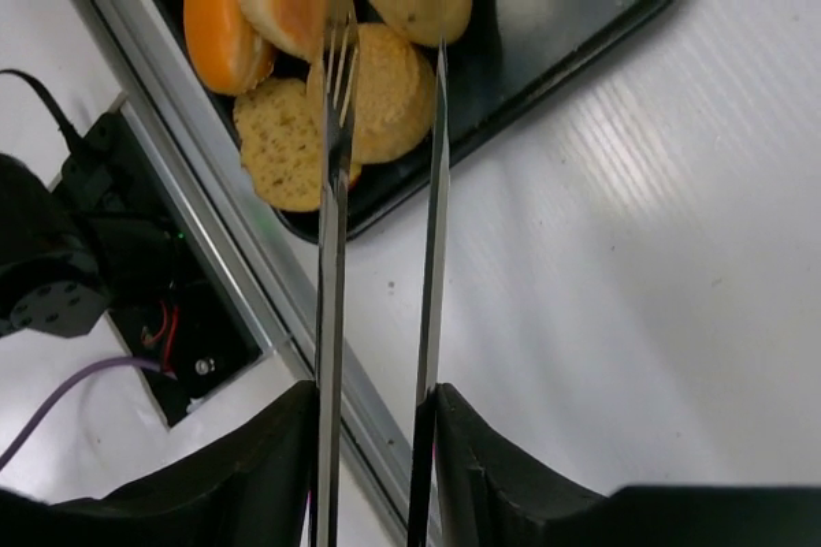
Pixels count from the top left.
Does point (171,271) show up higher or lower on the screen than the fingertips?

higher

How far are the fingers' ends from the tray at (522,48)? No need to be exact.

20 cm

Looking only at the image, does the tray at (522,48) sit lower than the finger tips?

no

